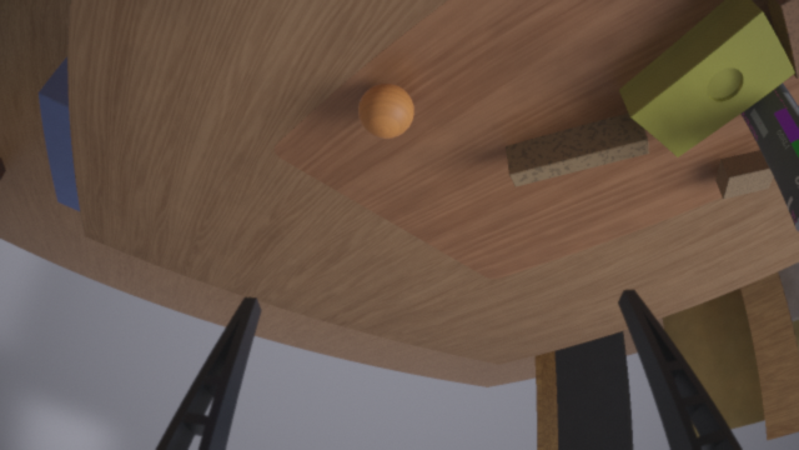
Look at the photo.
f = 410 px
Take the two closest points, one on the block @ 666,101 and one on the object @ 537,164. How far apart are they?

0.4 centimeters

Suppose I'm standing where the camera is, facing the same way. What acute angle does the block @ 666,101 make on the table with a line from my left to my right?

62°

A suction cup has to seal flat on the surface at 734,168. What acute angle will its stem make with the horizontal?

0°

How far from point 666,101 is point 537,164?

12.1 centimeters

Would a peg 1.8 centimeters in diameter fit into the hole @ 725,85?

yes

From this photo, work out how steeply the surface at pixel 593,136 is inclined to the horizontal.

90°

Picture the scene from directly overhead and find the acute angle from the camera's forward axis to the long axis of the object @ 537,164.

58°

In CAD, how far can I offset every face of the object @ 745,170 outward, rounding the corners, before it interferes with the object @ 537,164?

12.4 centimeters

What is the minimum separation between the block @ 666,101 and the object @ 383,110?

16.8 centimeters

